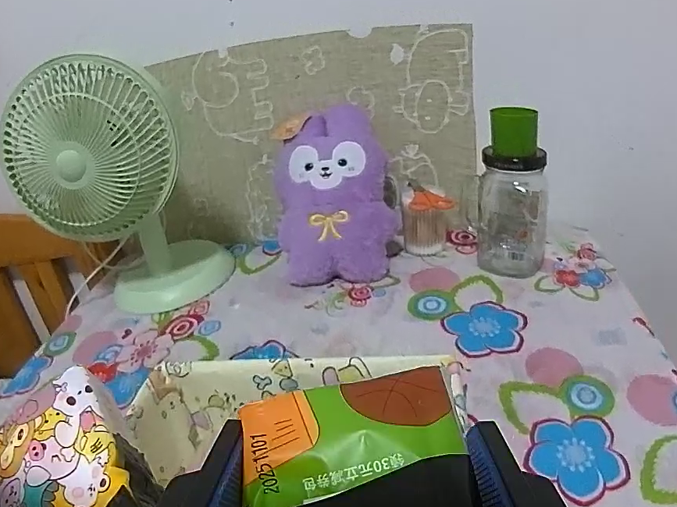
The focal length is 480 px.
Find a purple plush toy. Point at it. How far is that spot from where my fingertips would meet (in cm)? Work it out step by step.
Where the fingertips would meet: at (363, 443), depth ≈ 12.9 cm
Purple plush toy: at (336, 193), depth ≈ 52.7 cm
Forward = object depth - fingertip depth = 52.7 - 12.9 = 39.8 cm
Right of the fingertips ≈ -2.8 cm
Down from the fingertips ≈ -16.8 cm
Straight-line distance = sqrt(forward^2 + right^2 + down^2) = sqrt(39.8^2 + (-2.8)^2 + (-16.8)^2) = 43.3 cm
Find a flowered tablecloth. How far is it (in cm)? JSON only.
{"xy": [575, 446], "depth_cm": 32.1}
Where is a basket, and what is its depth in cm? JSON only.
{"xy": [207, 391], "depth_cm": 29.8}
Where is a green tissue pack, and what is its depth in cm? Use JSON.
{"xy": [364, 478], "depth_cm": 9.6}
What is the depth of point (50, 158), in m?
0.396
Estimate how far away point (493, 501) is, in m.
0.088
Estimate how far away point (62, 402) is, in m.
0.124
